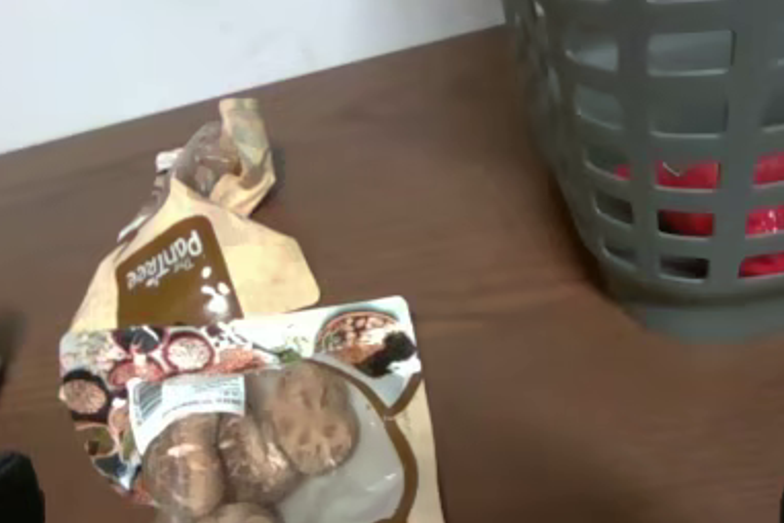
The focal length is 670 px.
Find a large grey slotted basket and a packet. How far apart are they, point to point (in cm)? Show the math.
Large grey slotted basket: at (754, 21), depth ≈ 17.2 cm
Packet: at (271, 441), depth ≈ 25.9 cm
Offset across the image ≈ 19.1 cm
Depth offset = 25.9 - 17.2 = 8.7 cm
Total distance = √(offset across the image² + depth offset²) = √(19.1² + 8.7²) = 21.0 cm
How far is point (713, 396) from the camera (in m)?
0.266
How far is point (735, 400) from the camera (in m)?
0.263
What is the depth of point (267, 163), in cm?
46.0
